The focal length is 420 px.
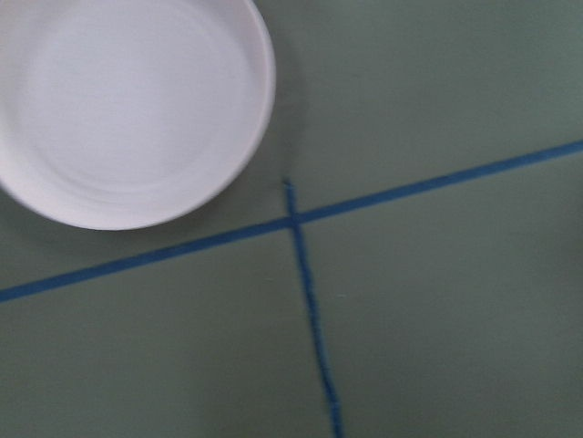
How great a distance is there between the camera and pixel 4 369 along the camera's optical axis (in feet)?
1.155

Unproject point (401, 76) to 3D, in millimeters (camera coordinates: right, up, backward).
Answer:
(99, 132, -385)

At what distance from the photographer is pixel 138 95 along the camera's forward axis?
1.160 ft

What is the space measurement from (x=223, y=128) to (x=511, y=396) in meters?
0.351

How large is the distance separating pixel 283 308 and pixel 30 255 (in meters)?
0.218

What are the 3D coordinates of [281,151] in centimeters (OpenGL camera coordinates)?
(-0.9, 6.2, -37.3)

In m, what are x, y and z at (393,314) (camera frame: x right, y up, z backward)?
(0.090, -0.082, -0.377)

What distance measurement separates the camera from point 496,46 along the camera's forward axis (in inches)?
15.46

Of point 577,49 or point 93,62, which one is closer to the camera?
point 93,62

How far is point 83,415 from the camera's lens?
1.168 ft

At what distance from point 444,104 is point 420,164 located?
0.197 feet

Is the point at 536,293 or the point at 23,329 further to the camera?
the point at 536,293

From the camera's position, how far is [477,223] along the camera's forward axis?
38.7 centimetres

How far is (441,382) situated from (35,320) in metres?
0.355

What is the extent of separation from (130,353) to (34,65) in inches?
9.96

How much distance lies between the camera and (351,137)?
0.379 m

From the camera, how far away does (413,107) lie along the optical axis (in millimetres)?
385

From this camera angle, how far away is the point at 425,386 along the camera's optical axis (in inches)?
14.83

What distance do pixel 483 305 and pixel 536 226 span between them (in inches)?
3.51

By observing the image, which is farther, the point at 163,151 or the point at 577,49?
the point at 577,49

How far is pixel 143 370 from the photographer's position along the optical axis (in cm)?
36.0
